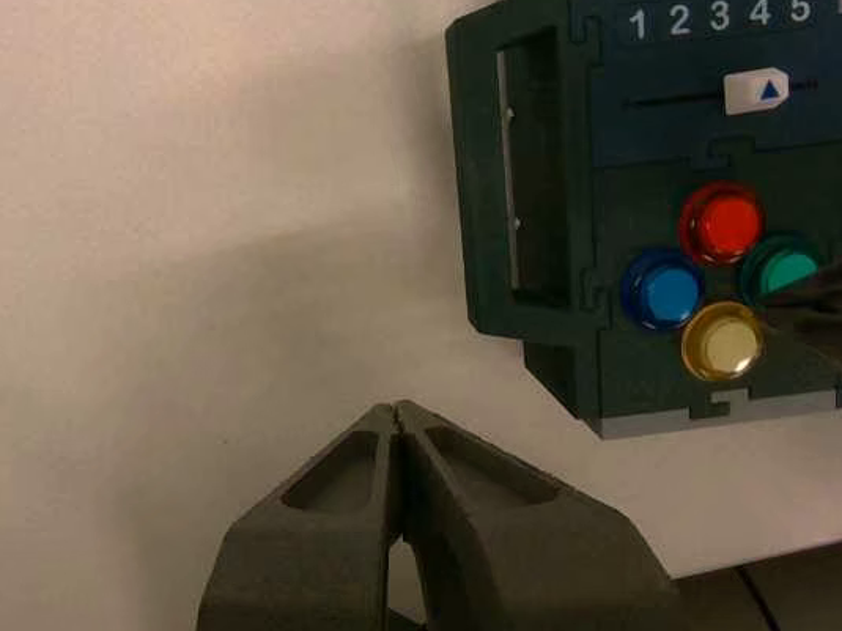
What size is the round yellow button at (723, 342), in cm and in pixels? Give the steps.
Physical size ≈ 3.1 cm
Endpoints: (682, 342), (762, 342)
Size in pixels = 762 - 682 = 80 px
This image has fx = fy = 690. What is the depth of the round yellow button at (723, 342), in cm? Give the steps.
Depth = focal length × physical size / size in pixels = 690 × 3.1 / 80 = 26.7 cm
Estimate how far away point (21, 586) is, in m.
0.382
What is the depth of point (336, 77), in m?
0.329
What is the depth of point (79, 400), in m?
0.360
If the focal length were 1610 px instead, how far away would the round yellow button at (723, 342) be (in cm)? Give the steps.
Depth = focal length × physical size / size in pixels = 1610 × 3.1 / 80 = 62.4 cm
